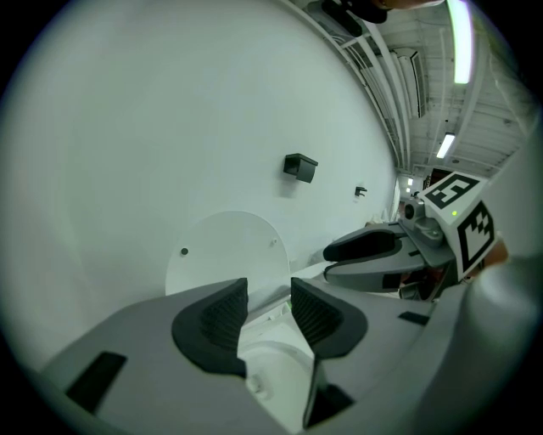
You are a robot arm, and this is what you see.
1. which of the seat @ (x=222, y=255) and the black bracket @ (x=300, y=166) does the camera see from farther away
black bracket
2. Checking: how far is the seat @ (x=222, y=255) from the black bracket @ (x=300, y=166) in m?
0.56
3. For my lab report, what is the width of the black bracket @ (x=300, y=166) in m?
0.12
